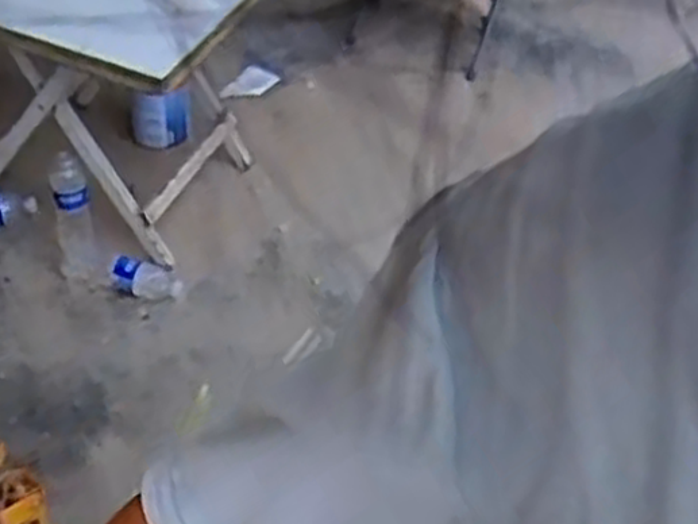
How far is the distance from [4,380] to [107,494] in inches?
10.34

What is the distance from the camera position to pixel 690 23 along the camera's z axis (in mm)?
2727

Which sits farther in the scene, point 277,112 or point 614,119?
point 277,112

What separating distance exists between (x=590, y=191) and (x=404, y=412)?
10.2 cm

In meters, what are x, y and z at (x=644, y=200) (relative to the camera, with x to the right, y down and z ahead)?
(0.078, -0.016, 0.258)

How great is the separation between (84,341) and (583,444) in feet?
4.759

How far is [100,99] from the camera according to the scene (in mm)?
1995

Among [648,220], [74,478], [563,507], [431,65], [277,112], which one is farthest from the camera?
[431,65]

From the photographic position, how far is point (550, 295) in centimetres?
27.5

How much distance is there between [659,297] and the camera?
0.254 m

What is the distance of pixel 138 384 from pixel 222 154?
0.609m

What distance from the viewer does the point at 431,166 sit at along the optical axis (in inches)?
88.17

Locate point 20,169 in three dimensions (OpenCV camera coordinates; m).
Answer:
(-0.607, -0.171, 1.786)

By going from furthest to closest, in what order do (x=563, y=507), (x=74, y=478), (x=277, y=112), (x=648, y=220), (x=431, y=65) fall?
(x=431, y=65) → (x=277, y=112) → (x=74, y=478) → (x=563, y=507) → (x=648, y=220)

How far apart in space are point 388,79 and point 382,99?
0.064 m

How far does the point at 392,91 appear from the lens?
2292 millimetres

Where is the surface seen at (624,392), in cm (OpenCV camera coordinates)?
(7.5, 3.6, 26.7)

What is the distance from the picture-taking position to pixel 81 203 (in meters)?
1.718

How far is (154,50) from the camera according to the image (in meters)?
1.615

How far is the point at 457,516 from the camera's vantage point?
1.065ft

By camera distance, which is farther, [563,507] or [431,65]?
[431,65]

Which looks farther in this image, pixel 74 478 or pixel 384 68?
pixel 384 68

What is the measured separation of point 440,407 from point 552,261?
0.222 ft
